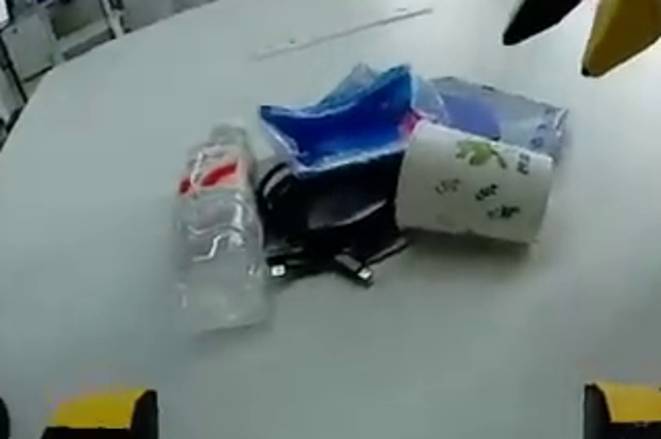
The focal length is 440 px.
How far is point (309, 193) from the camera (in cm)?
31.0
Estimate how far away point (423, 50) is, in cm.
51.2
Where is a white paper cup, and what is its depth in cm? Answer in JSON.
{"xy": [471, 185], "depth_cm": 23.1}
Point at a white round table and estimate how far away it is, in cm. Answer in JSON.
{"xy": [378, 392], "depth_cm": 19.8}
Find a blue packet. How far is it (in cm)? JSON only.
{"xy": [357, 112], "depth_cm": 32.2}
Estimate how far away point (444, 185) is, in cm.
23.4
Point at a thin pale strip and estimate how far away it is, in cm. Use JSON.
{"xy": [340, 27], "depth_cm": 62.4}
